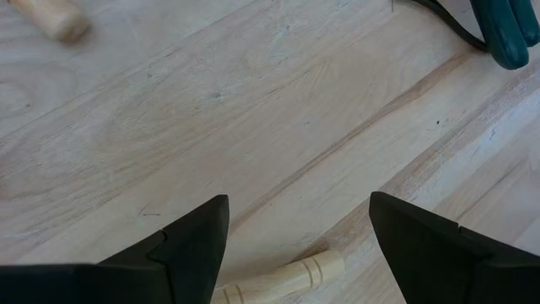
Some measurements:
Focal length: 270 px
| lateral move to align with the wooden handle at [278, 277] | 0.006 meters left |
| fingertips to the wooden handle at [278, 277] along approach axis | 0.025 meters |
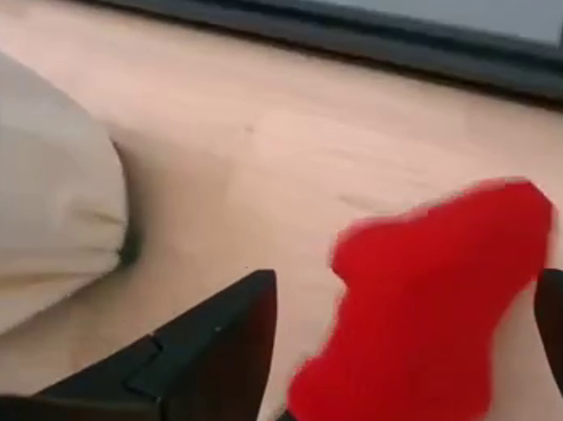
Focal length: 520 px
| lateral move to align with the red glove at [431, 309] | 0.013 meters right |
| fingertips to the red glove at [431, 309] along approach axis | 0.041 meters |
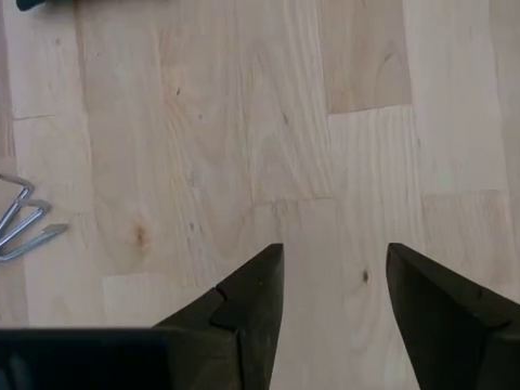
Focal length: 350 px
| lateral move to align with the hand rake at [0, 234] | 0.189 meters left |
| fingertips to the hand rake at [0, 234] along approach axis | 0.089 meters |
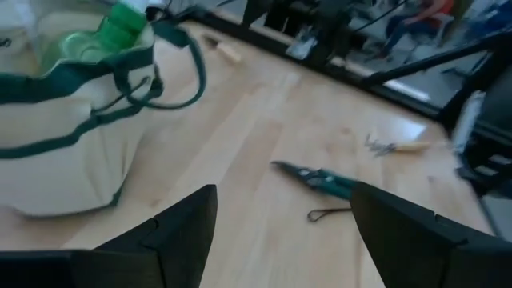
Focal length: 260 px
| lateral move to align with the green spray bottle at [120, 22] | 0.143 meters left |
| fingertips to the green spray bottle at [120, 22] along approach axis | 0.175 meters |
